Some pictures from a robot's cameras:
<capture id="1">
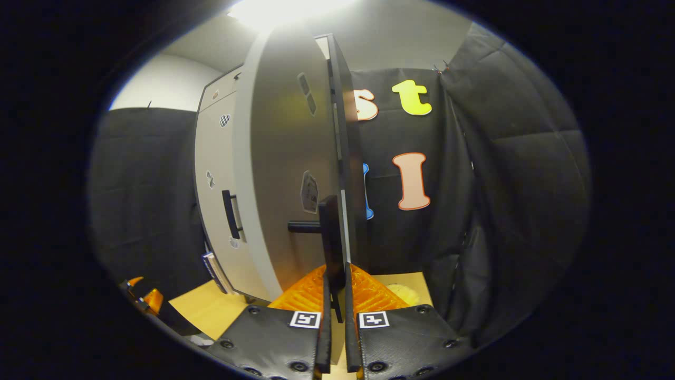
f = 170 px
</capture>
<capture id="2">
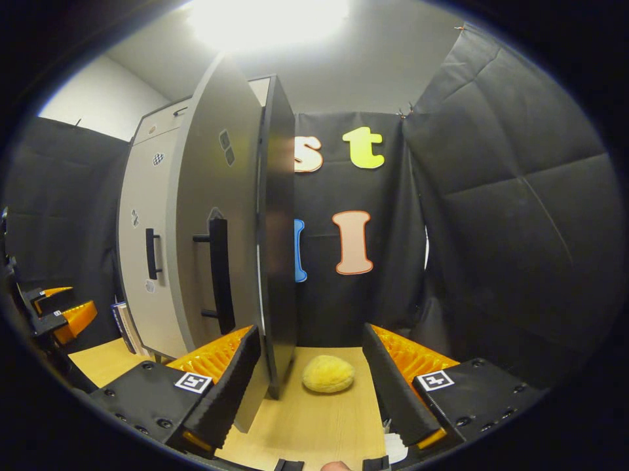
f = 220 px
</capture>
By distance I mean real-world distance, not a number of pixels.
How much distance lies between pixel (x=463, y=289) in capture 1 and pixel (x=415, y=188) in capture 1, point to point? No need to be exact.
About 27cm.

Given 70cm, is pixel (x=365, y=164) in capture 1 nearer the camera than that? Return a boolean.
True

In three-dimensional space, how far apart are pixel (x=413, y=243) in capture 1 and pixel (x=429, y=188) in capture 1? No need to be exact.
13cm or so.

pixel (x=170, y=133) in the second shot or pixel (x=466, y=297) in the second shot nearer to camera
Pretty sure it's pixel (x=170, y=133) in the second shot.

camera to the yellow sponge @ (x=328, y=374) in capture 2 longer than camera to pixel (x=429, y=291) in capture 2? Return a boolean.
False

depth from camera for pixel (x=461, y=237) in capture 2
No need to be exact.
Its depth is about 21cm.

